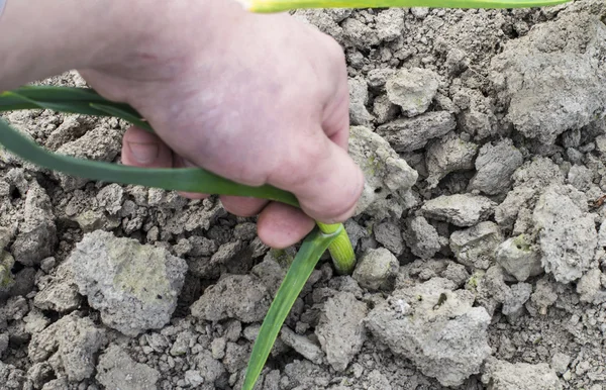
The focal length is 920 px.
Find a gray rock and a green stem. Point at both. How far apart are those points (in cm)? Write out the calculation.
Gray rock: pixel (434, 329), depth ≈ 52.2 cm
Green stem: pixel (339, 248), depth ≈ 54.8 cm
Gap in the image plane ≈ 6.9 cm
Depth gap = 54.8 - 52.2 = 2.6 cm
Total distance = √(gap in the image plane² + depth gap²) = √(6.9² + 2.6²) = 7.4 cm
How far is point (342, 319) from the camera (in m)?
0.543
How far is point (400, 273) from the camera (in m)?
0.574
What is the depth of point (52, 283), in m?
0.571
